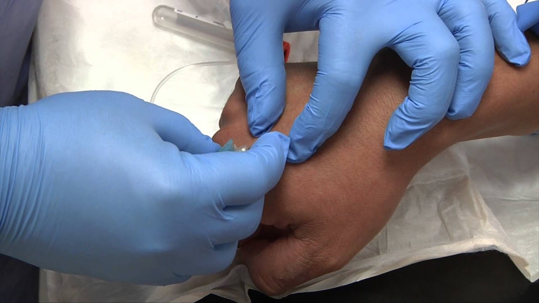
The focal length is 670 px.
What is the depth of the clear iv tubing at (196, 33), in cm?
44.1
